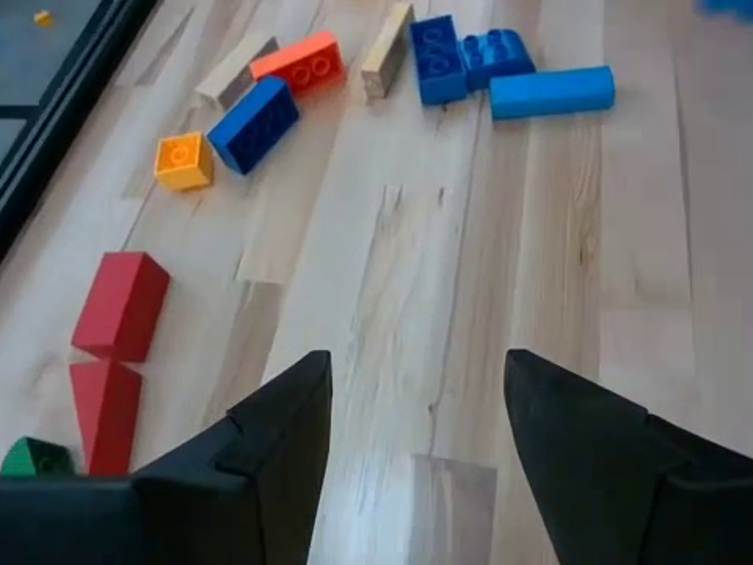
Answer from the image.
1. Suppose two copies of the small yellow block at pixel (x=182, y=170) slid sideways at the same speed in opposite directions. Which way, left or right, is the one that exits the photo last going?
right
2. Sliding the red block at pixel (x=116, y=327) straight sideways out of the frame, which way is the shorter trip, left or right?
left
